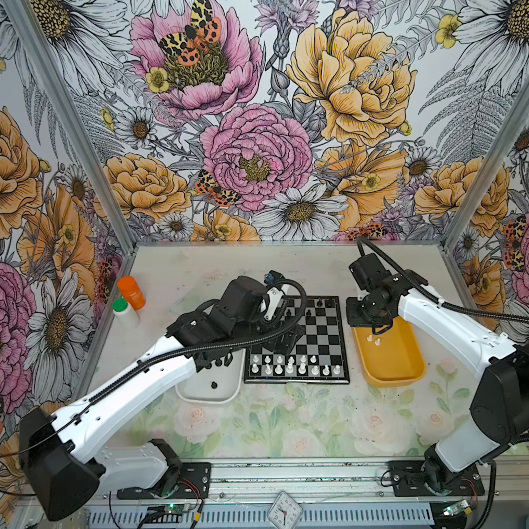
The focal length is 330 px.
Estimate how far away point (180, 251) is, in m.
1.237
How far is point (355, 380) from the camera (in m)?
0.905
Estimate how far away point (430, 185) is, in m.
1.110
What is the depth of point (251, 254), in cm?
122.9
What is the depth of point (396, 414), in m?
0.852
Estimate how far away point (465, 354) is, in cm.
50.5
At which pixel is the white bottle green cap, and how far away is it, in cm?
(128, 318), 97.1 cm
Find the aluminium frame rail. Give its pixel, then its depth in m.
(233, 481), 0.765 m
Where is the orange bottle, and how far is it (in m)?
(131, 290), 1.003 m
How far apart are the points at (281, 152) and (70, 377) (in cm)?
87.9
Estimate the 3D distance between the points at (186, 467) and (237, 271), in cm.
60.8
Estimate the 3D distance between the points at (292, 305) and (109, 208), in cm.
69.3
